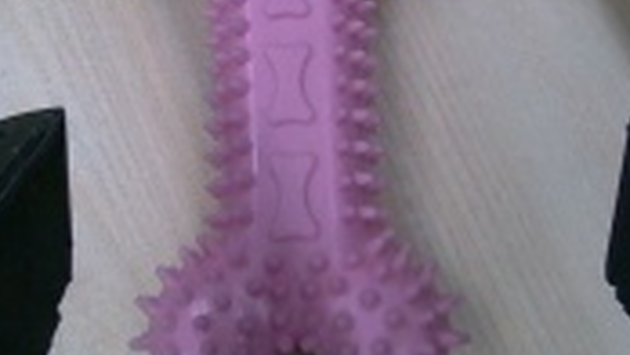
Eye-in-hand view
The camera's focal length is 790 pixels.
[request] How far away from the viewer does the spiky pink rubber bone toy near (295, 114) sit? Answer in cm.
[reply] 14.3
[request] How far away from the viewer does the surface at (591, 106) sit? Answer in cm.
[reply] 17.1
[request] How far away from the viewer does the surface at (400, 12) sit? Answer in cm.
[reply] 17.5
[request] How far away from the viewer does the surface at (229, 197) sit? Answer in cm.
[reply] 14.3
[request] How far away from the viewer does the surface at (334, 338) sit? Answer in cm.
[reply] 13.7
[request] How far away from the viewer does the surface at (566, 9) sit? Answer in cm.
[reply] 17.4
